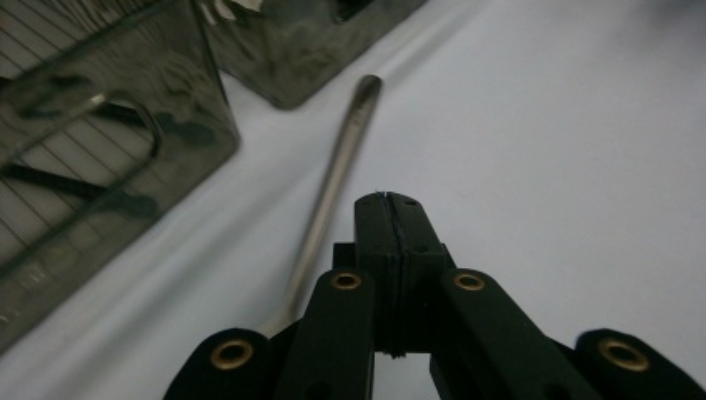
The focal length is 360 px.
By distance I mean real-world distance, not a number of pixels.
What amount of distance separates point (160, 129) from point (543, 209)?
15.9 cm

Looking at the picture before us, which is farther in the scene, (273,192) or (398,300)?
(273,192)

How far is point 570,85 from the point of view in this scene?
0.199 metres

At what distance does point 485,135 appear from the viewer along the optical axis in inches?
7.08

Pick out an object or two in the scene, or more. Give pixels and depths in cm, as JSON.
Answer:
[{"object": "utensil", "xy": [333, 184], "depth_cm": 16.0}]

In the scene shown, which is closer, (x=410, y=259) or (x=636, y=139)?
(x=410, y=259)

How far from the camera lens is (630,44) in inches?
8.59

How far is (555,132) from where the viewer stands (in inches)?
7.19

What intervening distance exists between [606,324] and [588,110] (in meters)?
0.112

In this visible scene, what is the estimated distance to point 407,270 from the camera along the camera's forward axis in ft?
0.254

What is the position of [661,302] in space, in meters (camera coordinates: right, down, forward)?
(0.123, 0.041, 0.142)

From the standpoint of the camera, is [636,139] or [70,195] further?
[636,139]

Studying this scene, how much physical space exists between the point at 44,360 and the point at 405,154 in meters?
0.162

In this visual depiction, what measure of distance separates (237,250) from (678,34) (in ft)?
0.947

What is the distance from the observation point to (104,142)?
0.168 metres

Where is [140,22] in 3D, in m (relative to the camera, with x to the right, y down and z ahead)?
(-0.059, -0.049, 0.100)

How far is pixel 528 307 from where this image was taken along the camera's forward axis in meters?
0.140

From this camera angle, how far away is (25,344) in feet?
0.420
